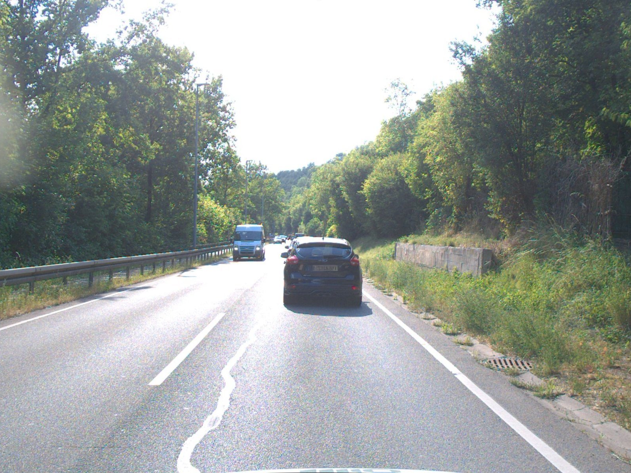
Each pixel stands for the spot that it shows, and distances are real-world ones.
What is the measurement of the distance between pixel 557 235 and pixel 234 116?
45.7m

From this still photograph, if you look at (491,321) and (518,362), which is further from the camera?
(491,321)

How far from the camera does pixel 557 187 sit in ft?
51.5

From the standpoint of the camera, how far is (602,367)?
24.5 ft

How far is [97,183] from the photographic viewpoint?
2670 cm

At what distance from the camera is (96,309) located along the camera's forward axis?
13.1 metres

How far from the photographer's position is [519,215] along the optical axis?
1947 centimetres

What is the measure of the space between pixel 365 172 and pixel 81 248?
3134 cm

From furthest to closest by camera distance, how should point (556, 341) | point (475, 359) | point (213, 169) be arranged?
point (213, 169), point (556, 341), point (475, 359)

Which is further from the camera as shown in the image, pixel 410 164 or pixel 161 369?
pixel 410 164

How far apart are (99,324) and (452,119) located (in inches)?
530

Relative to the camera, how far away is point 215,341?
29.6 ft

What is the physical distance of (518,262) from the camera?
49.7 ft

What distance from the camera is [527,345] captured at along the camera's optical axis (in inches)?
340

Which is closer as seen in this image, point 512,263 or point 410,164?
point 512,263

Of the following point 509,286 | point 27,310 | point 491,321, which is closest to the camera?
point 491,321

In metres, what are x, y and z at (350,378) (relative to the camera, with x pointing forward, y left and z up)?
(6.99, -0.38, -1.49)

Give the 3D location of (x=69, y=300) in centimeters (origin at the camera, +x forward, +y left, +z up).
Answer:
(1468, 567, -141)

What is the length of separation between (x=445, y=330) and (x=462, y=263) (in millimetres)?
8224

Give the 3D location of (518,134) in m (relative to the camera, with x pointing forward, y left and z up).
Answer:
(19.37, -6.18, 2.96)

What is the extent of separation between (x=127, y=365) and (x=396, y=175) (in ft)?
124

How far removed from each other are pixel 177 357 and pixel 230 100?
48.1 metres

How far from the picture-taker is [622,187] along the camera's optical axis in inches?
517
